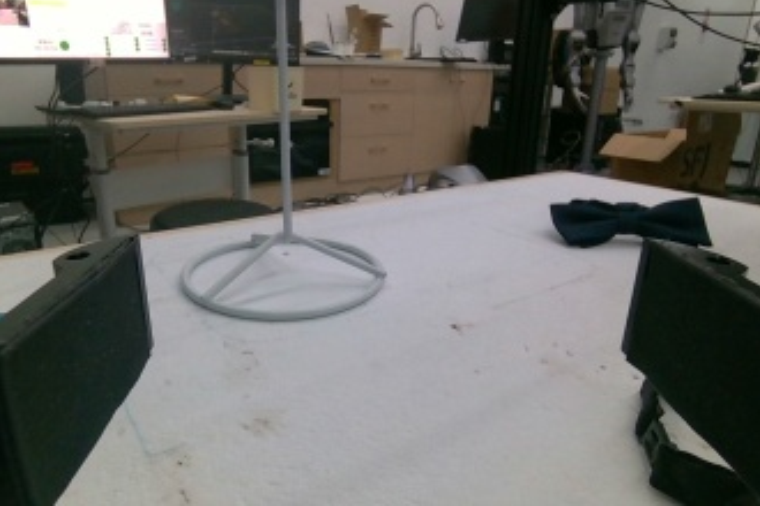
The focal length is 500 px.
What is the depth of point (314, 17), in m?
3.035
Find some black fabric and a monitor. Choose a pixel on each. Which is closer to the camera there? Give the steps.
Black fabric: pixel (593, 221), depth ~ 42.3 cm
Monitor: pixel (54, 8), depth ~ 142.5 cm
Comparison: 42.3 < 142.5
Answer: black fabric
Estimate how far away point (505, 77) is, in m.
3.479
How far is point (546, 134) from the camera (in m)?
3.504
